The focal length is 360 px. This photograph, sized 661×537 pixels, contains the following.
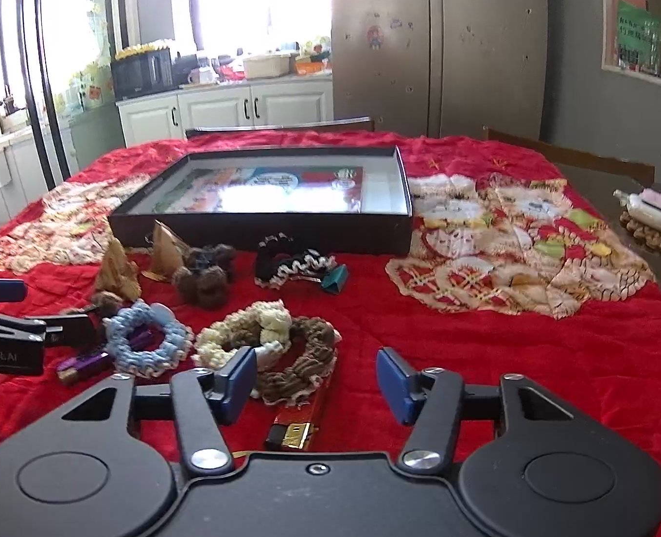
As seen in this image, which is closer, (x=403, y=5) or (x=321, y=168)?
(x=321, y=168)

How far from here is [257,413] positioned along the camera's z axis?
195 millimetres

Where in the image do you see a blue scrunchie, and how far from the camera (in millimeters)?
[145, 343], 233 millimeters

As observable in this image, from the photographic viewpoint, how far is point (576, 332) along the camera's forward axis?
233 millimetres

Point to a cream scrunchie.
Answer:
(246, 323)

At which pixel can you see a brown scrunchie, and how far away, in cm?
(301, 363), 19.6 cm

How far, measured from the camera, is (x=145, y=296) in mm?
287

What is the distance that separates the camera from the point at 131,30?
179.4 centimetres

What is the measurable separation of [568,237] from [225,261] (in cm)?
36.4

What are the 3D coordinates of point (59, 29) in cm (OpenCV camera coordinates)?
(-157.3, -140.5, 130.6)

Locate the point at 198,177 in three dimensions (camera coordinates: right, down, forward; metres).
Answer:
(-0.196, -0.137, 0.504)

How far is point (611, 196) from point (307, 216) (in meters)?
0.573

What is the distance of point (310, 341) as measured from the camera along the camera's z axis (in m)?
0.213

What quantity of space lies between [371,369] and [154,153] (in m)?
0.644

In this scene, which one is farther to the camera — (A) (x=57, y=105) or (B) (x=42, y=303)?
(A) (x=57, y=105)

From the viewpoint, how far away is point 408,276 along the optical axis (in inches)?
11.86

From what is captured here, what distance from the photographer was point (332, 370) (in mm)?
205

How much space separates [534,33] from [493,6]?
0.208 meters

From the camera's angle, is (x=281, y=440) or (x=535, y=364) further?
(x=535, y=364)

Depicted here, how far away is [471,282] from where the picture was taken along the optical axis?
0.951 ft
